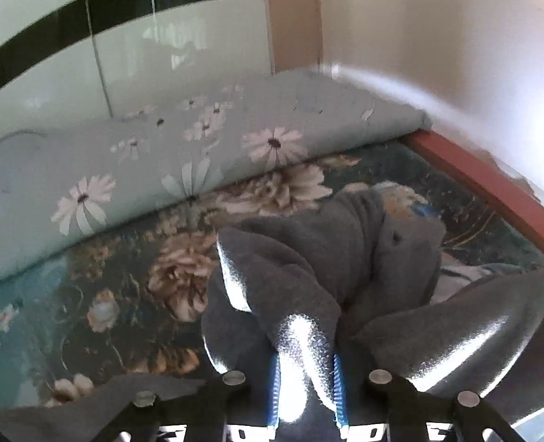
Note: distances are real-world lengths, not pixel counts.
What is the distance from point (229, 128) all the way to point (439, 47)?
5.797 feet

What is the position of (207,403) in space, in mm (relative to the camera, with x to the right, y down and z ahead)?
(-19, 49, 67)

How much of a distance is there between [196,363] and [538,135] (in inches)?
69.72

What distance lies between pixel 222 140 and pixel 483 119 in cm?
164.0

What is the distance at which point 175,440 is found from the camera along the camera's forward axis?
6.0cm

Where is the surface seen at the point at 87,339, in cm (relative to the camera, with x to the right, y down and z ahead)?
(-28.8, 17.0, 35.2)

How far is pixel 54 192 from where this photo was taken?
66.8 centimetres

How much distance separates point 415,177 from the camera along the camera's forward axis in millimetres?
551

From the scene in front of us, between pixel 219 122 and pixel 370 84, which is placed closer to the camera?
pixel 219 122

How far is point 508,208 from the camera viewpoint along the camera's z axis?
0.419 metres

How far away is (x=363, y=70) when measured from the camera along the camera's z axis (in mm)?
2498

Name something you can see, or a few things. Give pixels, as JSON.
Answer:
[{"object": "grey garment", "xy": [327, 263]}]

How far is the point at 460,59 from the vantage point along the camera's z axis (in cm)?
138.1

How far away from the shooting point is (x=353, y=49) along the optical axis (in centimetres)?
250.9

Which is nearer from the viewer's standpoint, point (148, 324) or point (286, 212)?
point (148, 324)

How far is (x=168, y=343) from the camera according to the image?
0.334 meters

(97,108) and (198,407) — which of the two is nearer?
(198,407)

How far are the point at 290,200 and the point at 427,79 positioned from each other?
1.924m
